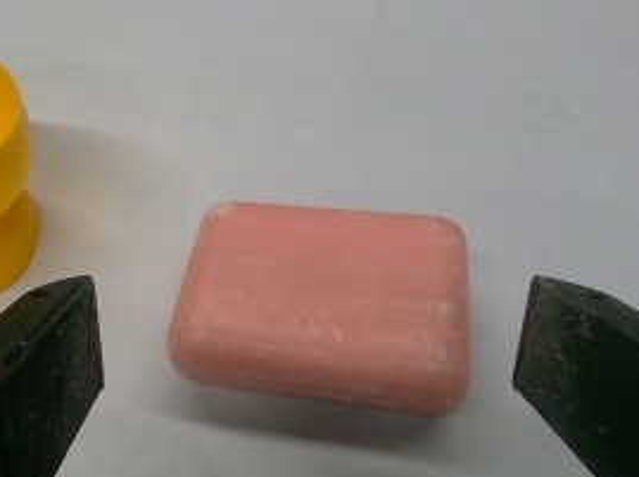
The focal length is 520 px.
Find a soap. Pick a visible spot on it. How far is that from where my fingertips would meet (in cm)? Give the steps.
Where the fingertips would meet: pixel (306, 314), depth ≈ 11.2 cm
Soap: pixel (324, 302), depth ≈ 13.1 cm
Ahead = object depth - fingertip depth = 13.1 - 11.2 = 1.9 cm
Right of the fingertips ≈ 0.6 cm
Down from the fingertips ≈ -0.2 cm
Straight-line distance = √(ahead² + right² + down²) = √(1.9² + 0.6² + (-0.2)²) = 2.0 cm
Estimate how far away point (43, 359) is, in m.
0.07
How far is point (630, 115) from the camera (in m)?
0.20
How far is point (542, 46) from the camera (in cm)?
22.1
